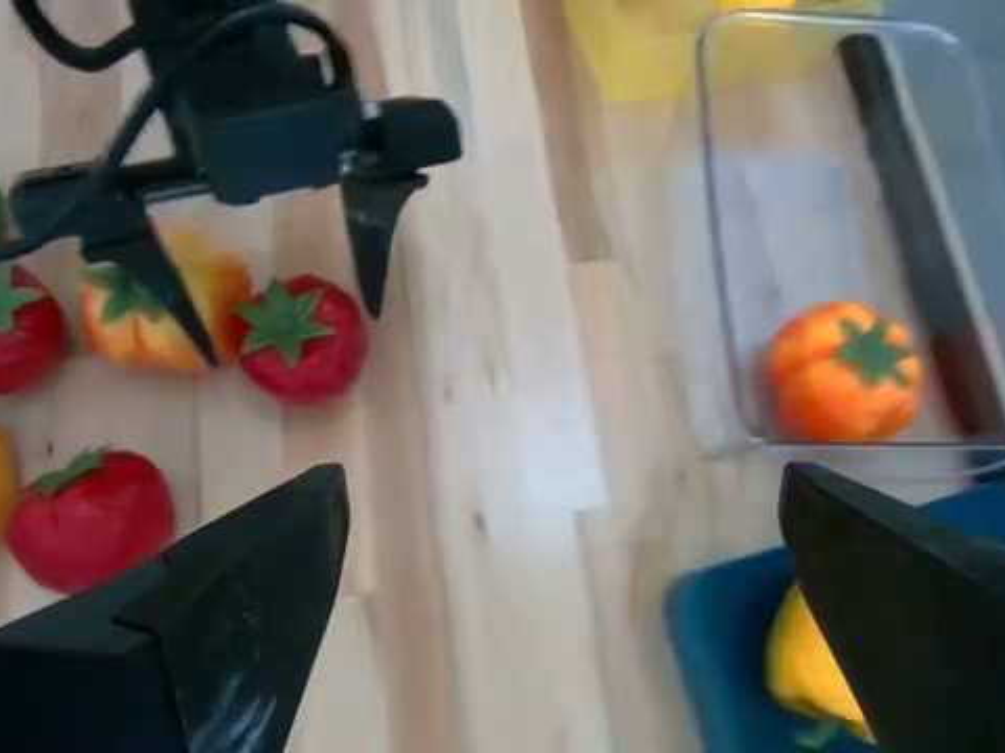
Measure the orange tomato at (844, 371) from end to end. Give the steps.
Actual size ≈ 7.4 cm
Edge pixels: (844, 302), (844, 440)
Apparent size = 440 - 302 = 138 px
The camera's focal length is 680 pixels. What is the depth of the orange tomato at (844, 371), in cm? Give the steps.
Distance = focal length × actual size / apparent size = 680 × 7.4 / 138 = 36.5 cm
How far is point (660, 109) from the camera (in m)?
0.456
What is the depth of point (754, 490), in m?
0.389
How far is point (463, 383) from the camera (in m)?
0.390
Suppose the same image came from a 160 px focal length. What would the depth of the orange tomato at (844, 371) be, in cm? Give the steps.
Distance = focal length × actual size / apparent size = 160 × 7.4 / 138 = 8.6 cm
